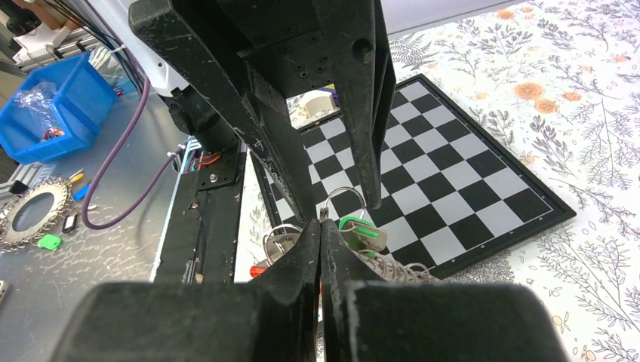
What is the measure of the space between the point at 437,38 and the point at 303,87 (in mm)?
546

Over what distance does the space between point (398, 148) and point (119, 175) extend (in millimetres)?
530

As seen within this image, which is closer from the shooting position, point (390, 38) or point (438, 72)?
point (438, 72)

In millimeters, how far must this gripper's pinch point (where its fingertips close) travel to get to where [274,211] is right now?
310

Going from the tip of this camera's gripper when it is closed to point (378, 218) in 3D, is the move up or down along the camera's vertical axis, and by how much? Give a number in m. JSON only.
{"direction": "down", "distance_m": 0.023}

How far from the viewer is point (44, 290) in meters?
0.499

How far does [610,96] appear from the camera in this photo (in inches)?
17.55

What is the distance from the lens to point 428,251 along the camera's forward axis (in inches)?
14.26

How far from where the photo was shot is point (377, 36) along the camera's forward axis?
0.492 feet

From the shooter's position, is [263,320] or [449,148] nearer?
[263,320]

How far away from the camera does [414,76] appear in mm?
546

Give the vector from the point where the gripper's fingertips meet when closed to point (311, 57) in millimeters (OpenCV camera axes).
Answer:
(-5, -82, 15)

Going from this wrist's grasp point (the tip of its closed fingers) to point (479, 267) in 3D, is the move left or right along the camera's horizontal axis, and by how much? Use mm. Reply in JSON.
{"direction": "right", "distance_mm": 173}

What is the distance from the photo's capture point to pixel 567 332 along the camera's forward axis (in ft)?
0.994

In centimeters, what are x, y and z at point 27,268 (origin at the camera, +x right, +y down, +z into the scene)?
(-49.5, 14.0, 54.0)

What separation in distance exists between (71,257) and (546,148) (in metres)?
0.731

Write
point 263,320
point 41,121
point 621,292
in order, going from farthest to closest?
point 41,121 > point 621,292 > point 263,320

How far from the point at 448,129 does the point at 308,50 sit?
0.350 metres

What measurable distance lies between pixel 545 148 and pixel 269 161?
414 mm

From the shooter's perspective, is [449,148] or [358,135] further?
[449,148]

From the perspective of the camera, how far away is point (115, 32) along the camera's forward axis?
0.403 metres

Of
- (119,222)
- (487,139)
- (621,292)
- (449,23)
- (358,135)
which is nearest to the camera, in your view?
(358,135)

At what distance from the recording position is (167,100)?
0.473 meters

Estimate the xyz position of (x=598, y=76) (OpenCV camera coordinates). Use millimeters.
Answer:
(402, -158, 471)

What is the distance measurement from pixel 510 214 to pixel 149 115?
28.87 inches

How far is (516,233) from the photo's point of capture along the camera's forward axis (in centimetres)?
34.9

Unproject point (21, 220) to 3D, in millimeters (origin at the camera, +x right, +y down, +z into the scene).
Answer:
(-580, 69, 621)
